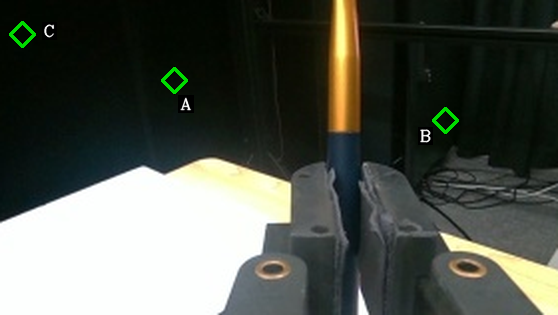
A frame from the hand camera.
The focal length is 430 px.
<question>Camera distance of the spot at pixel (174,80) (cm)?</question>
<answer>Around 145.2 cm.</answer>
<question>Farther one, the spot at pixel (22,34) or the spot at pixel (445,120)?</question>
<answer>The spot at pixel (445,120).</answer>
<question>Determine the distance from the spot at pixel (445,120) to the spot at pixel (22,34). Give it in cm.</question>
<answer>Around 153.2 cm.</answer>
